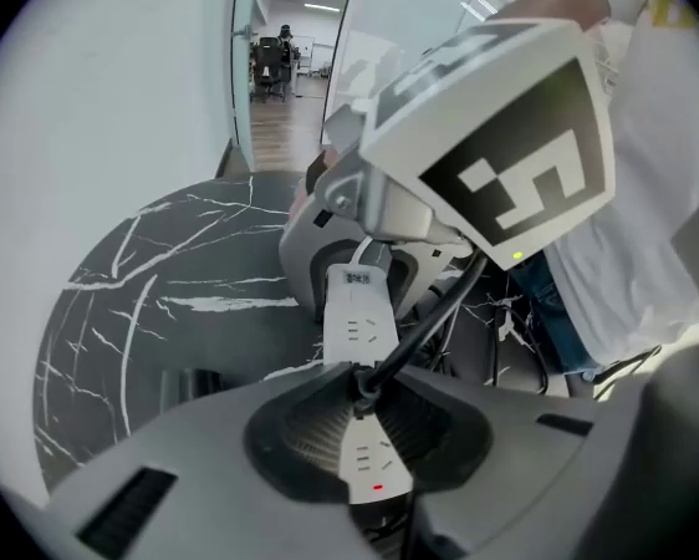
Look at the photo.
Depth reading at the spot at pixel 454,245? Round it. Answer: about 4 inches
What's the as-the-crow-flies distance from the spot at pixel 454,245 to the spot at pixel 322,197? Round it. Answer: about 4 inches
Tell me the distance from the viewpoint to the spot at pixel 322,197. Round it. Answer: about 4 inches
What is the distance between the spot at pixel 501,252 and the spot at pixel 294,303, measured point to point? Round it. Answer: about 6 inches
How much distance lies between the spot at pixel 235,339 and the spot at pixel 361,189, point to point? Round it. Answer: about 6 inches
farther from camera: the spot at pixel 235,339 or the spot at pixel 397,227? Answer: the spot at pixel 235,339
